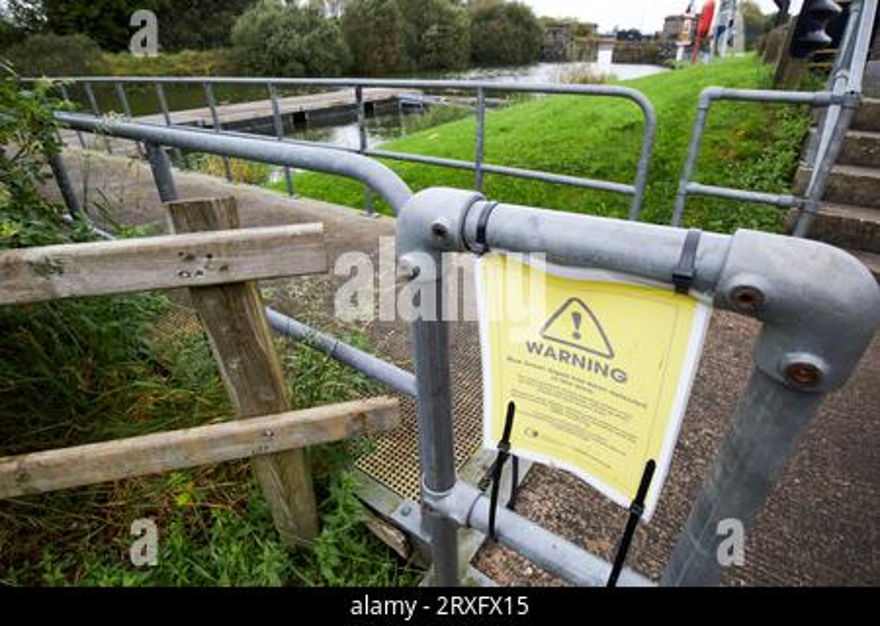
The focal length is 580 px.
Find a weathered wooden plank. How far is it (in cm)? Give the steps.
Location: (251, 374)
Opposite edges: (196, 202), (306, 542)
Size in pixels = √((306 - 196)² + (542 - 202)²) = 357 px
Real size ≈ 93.4 cm
Depth = focal length × real size / size in pixels = 580 × 93.4 / 357 = 151.7 cm
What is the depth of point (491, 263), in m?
1.10
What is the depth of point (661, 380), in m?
1.03
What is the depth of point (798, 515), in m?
1.79
